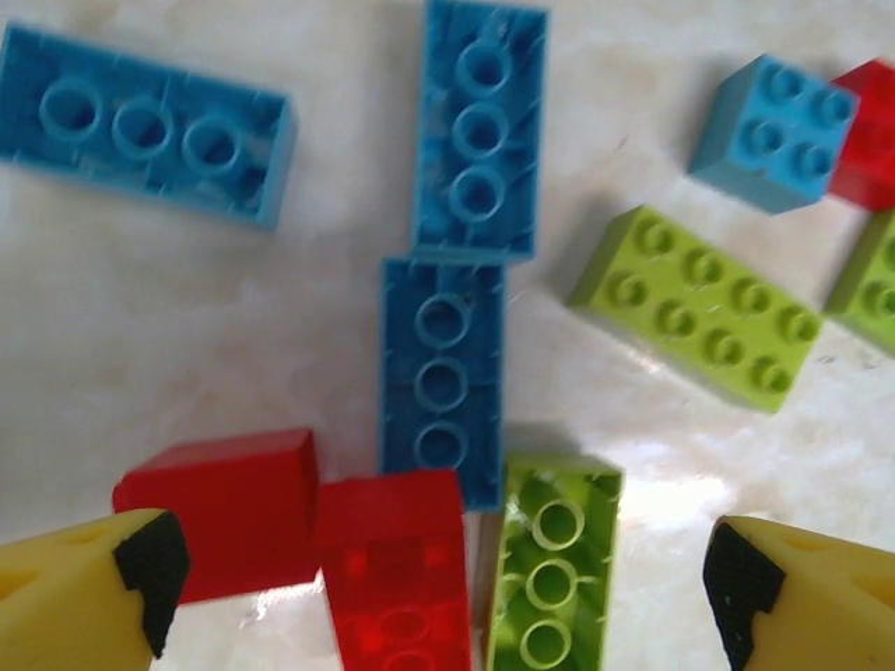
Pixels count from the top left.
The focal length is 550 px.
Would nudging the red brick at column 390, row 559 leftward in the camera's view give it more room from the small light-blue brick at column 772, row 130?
yes
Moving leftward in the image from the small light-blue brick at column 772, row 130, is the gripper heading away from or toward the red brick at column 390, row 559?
toward
